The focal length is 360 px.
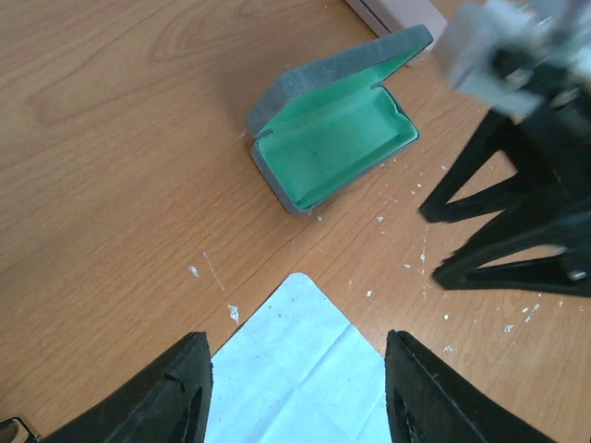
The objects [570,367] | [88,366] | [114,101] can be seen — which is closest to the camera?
[88,366]

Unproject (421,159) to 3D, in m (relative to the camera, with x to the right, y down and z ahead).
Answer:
(0.129, -0.063, 0.360)

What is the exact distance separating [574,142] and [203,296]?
0.693 feet

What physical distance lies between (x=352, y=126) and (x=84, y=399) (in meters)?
0.284

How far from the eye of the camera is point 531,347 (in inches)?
13.36

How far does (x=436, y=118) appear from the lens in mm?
391

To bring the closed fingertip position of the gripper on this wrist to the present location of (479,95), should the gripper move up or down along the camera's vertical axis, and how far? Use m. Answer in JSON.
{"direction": "up", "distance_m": 0.083}

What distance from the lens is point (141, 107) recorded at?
258 mm

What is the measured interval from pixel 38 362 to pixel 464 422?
21.5cm

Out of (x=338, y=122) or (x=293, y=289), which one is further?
(x=338, y=122)

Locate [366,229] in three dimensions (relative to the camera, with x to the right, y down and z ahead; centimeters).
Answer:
(6.2, 0.6, 30.4)

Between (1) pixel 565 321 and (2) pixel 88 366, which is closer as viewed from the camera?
(2) pixel 88 366

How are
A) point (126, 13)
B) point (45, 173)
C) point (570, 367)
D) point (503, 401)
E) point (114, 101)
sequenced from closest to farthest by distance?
point (45, 173)
point (114, 101)
point (126, 13)
point (503, 401)
point (570, 367)

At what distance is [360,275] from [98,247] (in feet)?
0.616

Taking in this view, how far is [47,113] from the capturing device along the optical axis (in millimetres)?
230

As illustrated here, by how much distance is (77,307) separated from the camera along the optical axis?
20.4 cm

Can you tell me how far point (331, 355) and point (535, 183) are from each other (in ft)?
0.554

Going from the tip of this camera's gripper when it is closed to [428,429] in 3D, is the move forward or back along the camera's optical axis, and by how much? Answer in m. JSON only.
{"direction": "back", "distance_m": 0.026}

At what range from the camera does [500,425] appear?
0.052 m

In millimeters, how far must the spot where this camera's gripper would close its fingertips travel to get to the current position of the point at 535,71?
122

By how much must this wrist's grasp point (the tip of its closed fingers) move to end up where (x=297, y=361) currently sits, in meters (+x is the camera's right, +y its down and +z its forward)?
(0.002, 0.059, 0.150)

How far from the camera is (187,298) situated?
0.230 m

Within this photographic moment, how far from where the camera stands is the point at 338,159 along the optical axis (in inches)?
12.33

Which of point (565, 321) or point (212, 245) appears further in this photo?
point (565, 321)

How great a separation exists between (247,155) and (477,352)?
0.258m

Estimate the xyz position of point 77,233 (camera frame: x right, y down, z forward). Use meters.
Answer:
(-0.130, 0.006, 0.216)

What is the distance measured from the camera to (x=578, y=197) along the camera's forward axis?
136 mm
